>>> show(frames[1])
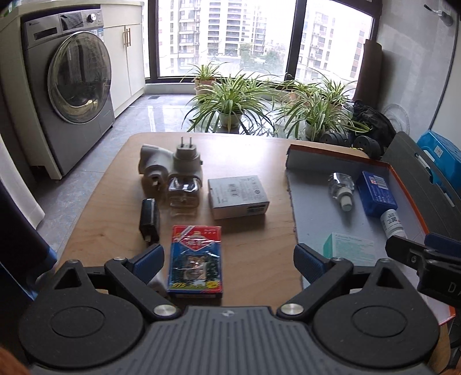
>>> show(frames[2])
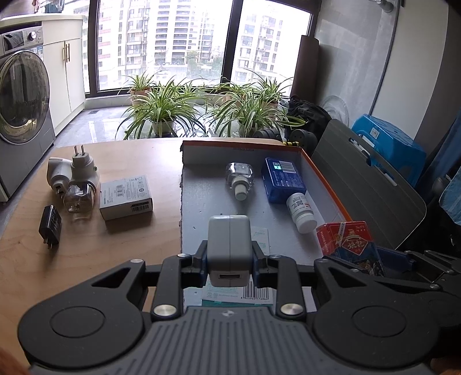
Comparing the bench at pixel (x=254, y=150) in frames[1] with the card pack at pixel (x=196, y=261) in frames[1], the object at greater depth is the bench.
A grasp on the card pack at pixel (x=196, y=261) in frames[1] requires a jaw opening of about 5.6 cm.
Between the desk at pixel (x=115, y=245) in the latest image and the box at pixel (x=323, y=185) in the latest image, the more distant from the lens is the box.
